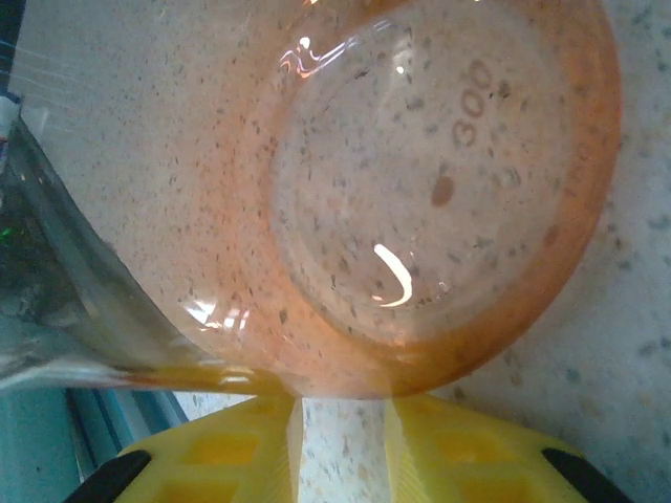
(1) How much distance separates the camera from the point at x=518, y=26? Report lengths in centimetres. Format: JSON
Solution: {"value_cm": 8.6}
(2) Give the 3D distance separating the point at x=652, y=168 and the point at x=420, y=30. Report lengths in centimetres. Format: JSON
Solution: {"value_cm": 6.2}
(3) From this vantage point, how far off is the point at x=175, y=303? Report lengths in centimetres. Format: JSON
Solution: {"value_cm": 17.5}
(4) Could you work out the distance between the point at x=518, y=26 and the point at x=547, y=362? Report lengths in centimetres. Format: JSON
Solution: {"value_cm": 6.9}
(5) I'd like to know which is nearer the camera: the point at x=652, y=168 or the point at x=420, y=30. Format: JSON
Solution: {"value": "point at x=652, y=168"}
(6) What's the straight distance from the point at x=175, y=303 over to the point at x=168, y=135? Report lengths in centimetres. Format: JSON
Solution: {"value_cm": 7.8}
